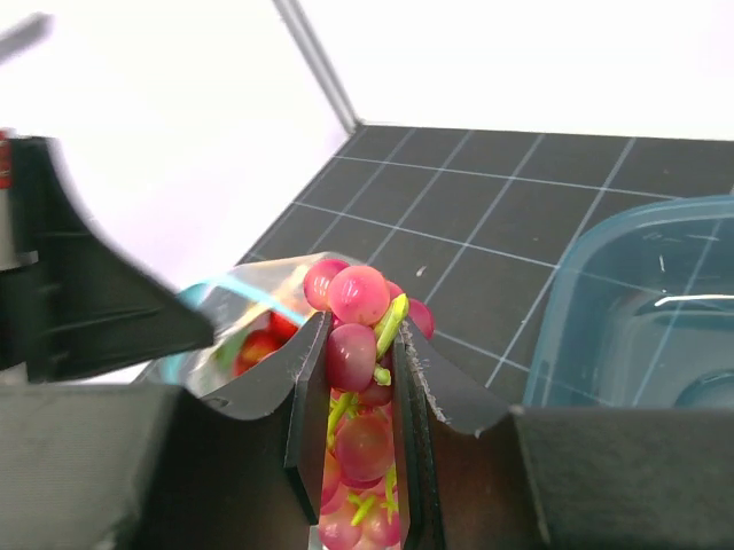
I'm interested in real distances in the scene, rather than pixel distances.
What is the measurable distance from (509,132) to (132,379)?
0.61m

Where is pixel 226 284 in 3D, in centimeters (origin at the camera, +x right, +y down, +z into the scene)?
(-7.5, 0.5, 23.6)

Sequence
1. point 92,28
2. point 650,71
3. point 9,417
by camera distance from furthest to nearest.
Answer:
point 92,28 → point 650,71 → point 9,417

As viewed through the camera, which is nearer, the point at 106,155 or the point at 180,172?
the point at 106,155

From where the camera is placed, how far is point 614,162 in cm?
48.1

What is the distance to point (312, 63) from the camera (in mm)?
729

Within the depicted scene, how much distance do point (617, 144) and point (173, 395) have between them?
22.20 inches

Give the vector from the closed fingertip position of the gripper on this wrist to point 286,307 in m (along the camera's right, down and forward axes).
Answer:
(-0.039, -0.001, 0.080)

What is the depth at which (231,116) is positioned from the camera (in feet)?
2.19

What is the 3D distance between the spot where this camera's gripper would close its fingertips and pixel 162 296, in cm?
11.8

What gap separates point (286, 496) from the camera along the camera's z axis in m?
0.07

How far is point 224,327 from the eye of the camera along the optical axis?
9.85 inches

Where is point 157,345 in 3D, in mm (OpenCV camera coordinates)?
(-103, 35, 219)

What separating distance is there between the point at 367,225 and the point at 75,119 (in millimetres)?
378

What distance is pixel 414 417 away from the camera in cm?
8.8

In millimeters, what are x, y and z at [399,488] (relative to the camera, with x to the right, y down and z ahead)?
(8, 56, 116)

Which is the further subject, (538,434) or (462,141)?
(462,141)

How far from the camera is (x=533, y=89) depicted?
1.797 feet

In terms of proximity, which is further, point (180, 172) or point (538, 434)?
point (180, 172)

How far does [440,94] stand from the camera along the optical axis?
0.65 metres

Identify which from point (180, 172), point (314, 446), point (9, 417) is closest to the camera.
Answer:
point (9, 417)

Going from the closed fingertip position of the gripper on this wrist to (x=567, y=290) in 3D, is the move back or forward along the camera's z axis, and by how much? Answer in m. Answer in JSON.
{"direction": "forward", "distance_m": 0.173}

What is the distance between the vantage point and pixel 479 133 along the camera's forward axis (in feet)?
2.03

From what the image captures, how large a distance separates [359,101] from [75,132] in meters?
0.43

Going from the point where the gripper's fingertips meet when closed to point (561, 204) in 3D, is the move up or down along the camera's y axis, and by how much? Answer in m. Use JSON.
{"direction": "up", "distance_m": 0.092}

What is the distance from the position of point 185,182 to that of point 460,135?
40.0cm

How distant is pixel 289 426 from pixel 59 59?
2.029 ft
